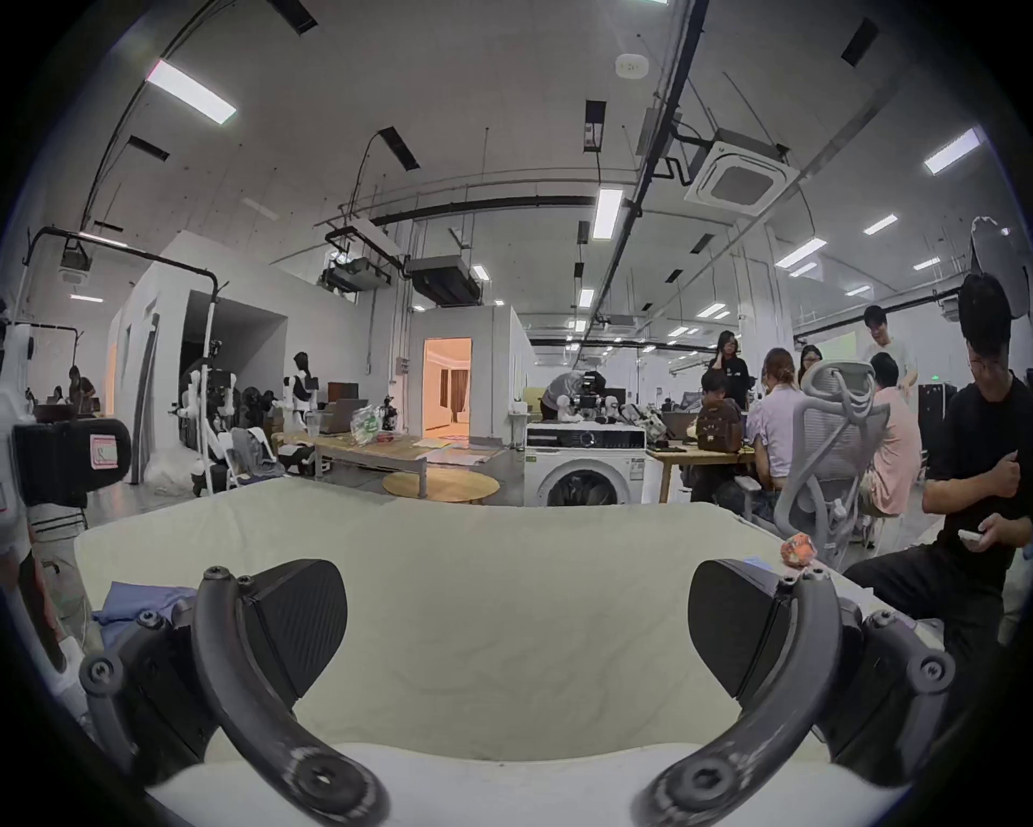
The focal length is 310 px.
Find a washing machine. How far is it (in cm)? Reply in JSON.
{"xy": [575, 463], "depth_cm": 140.9}
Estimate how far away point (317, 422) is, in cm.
146.7
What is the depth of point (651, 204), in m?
5.096
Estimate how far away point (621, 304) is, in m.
8.432
